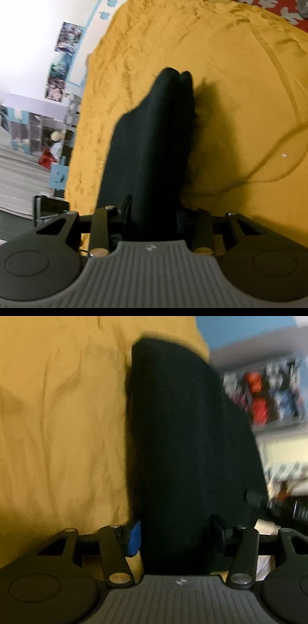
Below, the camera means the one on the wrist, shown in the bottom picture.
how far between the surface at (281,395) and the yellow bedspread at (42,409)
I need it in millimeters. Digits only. 1574
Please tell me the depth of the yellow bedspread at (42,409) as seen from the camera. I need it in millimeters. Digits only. 100
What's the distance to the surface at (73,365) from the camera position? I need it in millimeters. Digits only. 120
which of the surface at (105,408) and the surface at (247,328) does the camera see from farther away surface at (247,328)
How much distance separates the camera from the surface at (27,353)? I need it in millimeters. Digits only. 94
